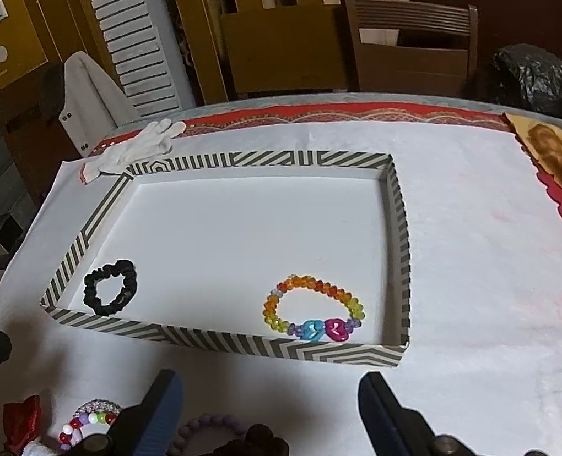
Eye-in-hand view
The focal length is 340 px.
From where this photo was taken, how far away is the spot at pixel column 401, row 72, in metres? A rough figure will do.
I'd estimate 0.83 m.

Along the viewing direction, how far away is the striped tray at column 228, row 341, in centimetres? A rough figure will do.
Approximately 23 cm.

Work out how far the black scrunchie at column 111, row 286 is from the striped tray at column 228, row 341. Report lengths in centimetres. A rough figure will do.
Just about 16 cm.

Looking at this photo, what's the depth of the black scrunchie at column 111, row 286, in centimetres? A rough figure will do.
I'd estimate 31 cm.

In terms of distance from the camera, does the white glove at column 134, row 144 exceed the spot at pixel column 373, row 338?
yes

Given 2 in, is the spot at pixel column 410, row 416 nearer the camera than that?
no

